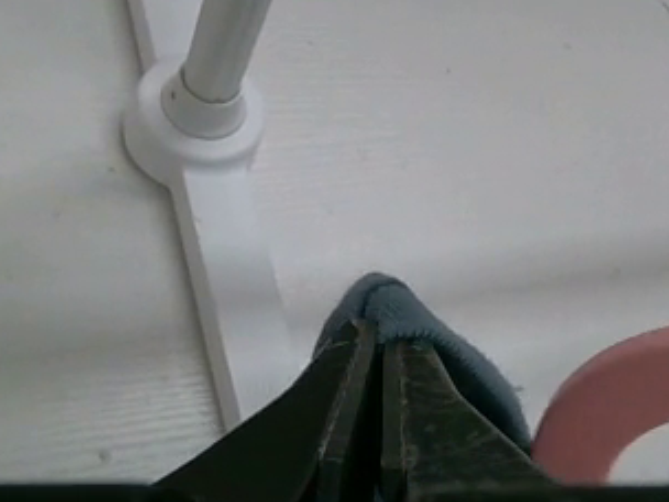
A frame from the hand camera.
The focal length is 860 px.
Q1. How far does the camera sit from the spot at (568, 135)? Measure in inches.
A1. ~18.5in

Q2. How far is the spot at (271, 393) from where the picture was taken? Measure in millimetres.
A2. ~339mm

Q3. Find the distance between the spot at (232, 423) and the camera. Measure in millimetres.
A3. ~337mm

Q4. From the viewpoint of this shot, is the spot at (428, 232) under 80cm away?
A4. yes

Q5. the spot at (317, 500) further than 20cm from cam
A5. no

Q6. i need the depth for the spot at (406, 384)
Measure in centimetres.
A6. ~11.1cm

